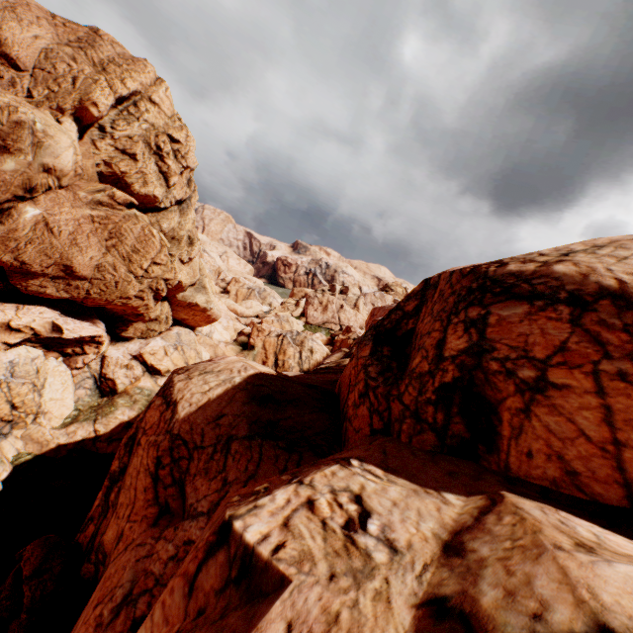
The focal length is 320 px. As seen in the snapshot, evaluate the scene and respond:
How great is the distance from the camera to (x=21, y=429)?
80.8 ft

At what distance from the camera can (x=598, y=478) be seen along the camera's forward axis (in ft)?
19.2

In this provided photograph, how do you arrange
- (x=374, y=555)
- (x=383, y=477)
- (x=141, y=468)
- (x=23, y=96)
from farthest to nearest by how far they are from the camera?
(x=23, y=96) → (x=141, y=468) → (x=383, y=477) → (x=374, y=555)

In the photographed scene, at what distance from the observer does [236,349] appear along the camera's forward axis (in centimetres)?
4638

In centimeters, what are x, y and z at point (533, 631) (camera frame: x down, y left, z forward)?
(330, -227, 331)

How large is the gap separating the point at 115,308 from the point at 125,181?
469 inches

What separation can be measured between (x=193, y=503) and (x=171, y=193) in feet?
101

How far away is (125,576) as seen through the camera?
10125 millimetres

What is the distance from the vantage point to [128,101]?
93.0 ft

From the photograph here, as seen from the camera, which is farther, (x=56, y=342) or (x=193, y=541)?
(x=56, y=342)

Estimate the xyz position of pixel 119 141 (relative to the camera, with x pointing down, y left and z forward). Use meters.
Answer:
(-15.50, 17.51, 28.09)

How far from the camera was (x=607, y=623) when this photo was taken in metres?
3.20

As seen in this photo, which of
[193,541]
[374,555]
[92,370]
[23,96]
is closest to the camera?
[374,555]

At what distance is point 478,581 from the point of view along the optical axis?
4090 mm

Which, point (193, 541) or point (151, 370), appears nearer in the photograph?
point (193, 541)

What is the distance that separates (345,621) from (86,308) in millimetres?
35177

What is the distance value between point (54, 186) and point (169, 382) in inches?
787

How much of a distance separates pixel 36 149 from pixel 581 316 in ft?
102

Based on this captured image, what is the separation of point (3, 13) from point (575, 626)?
1631 inches

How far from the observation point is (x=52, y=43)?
81.8ft

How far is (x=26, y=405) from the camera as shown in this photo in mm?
24297

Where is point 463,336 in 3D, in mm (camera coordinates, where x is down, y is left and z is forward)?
(541, -3916, 8438)

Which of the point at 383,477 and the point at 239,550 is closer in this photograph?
the point at 239,550
